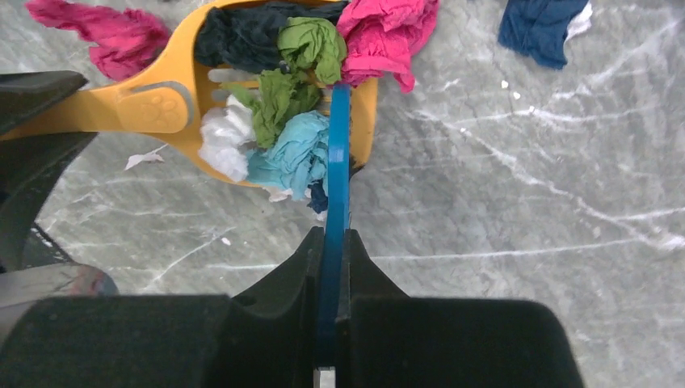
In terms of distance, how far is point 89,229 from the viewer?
28.1 centimetres

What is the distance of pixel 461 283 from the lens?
279 millimetres

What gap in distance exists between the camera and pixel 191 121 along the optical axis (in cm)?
16.5

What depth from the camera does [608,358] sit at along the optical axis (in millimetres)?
303

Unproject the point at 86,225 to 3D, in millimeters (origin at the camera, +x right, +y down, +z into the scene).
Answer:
(-211, 27, 280)

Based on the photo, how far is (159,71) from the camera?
6.36 inches

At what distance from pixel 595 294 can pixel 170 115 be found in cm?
32.2

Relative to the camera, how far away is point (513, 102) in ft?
0.71

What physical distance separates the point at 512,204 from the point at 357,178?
11.1 cm

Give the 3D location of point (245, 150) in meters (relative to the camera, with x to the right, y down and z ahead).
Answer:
(-0.053, -0.021, 0.181)

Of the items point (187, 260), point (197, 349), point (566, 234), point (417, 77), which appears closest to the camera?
point (197, 349)

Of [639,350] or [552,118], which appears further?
[639,350]

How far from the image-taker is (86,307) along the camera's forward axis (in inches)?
1.33

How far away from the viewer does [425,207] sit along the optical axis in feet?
0.82

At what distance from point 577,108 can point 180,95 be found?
225 mm

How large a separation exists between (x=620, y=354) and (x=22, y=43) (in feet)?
1.67

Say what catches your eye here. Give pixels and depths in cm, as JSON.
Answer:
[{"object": "blue scraper", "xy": [338, 145], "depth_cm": 11.9}]

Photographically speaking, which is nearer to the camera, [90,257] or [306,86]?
[306,86]
